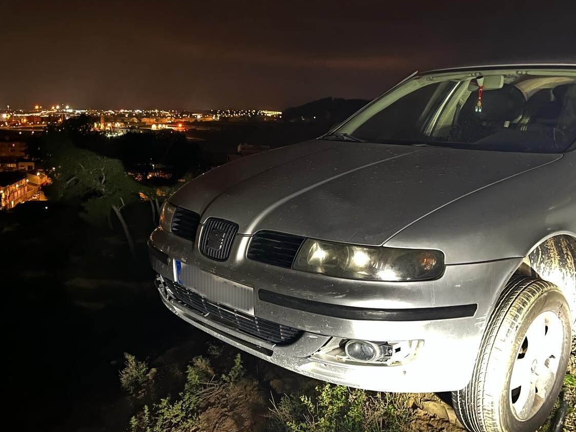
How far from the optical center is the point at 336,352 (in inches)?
87.7

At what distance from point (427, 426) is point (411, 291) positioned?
118 cm

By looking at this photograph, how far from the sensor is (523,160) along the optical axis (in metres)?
2.66

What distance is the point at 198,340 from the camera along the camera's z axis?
15.6 ft

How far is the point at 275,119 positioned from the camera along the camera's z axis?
59798 millimetres

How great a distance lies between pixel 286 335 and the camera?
2.35 m

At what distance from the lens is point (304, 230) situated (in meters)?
2.25

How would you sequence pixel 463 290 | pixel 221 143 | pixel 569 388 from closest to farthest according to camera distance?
pixel 463 290 < pixel 569 388 < pixel 221 143

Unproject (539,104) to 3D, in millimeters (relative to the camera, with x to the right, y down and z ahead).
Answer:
(1627, -720, 3446)

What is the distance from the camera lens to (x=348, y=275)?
6.95 feet

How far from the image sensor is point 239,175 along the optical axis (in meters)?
2.99

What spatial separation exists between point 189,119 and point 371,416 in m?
78.9

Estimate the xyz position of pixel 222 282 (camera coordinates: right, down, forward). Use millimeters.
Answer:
(-314, 319, 2471)

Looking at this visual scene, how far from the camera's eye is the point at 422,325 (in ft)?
6.76

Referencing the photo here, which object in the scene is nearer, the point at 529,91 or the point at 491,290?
the point at 491,290

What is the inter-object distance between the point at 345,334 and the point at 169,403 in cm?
212

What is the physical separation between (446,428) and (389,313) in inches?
45.5

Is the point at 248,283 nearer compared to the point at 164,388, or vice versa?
the point at 248,283

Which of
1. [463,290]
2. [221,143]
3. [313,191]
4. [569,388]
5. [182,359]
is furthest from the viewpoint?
[221,143]

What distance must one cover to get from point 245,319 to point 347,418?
2.80 feet

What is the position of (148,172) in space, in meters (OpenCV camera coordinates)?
(-7.86, -2.43, 29.00)

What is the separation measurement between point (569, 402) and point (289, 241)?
74.6 inches

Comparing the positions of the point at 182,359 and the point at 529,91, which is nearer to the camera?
the point at 529,91
